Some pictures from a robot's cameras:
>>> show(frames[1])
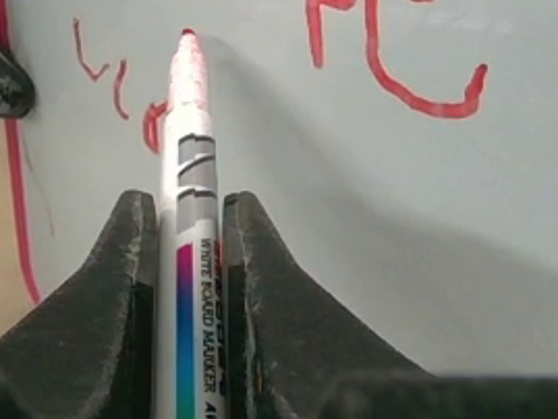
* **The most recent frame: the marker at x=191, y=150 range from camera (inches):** 6.0
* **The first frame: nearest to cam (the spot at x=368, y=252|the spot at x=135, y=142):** spot at x=368, y=252
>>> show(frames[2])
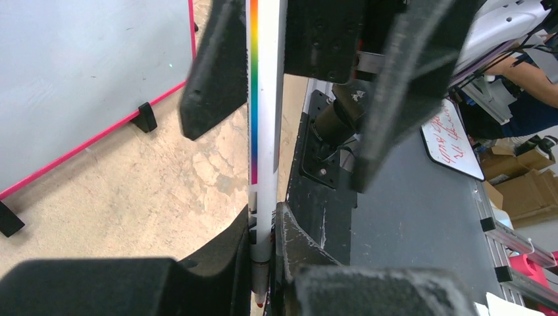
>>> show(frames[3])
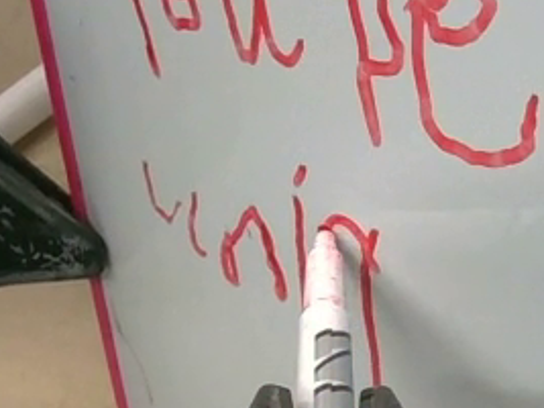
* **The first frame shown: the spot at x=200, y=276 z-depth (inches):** 4.5
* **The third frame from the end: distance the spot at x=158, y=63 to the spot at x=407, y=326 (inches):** 3.4
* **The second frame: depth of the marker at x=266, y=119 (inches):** 3.3
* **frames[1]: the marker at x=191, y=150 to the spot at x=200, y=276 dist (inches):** 1.7
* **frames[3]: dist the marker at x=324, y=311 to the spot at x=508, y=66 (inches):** 2.1
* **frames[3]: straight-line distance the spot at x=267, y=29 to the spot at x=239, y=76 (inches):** 0.7
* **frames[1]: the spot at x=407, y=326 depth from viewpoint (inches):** 7.6
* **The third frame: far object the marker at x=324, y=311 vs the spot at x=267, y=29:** spot at x=267, y=29
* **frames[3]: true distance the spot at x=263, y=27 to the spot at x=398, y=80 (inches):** 1.5
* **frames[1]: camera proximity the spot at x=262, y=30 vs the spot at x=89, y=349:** spot at x=89, y=349
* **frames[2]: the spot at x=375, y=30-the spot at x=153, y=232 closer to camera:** spot at x=375, y=30
